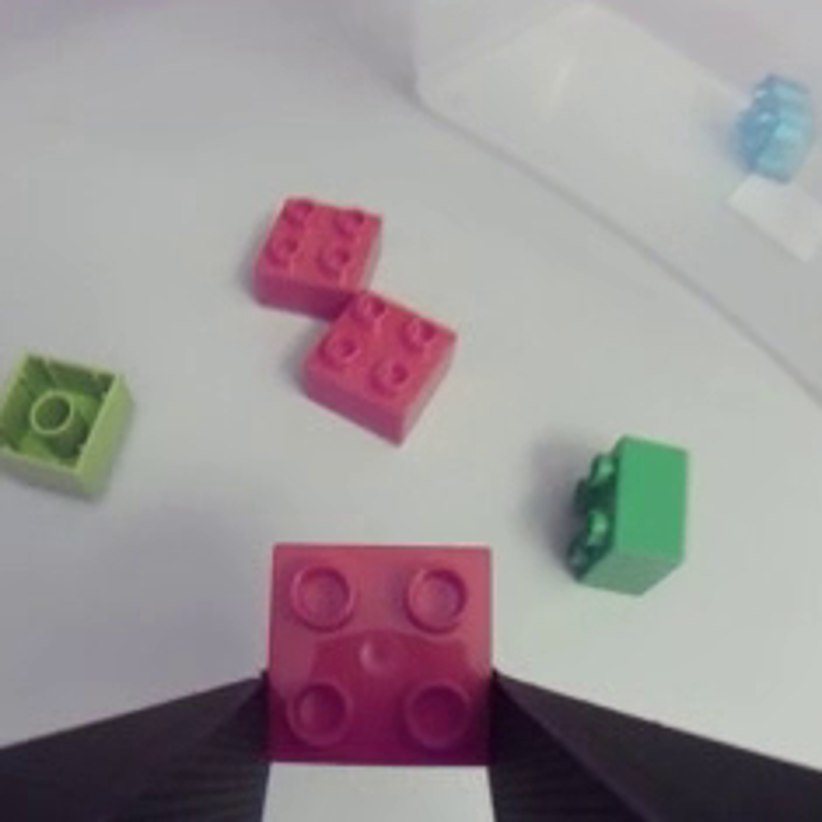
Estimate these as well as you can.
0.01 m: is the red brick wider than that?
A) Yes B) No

A

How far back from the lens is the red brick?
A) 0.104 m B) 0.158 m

A

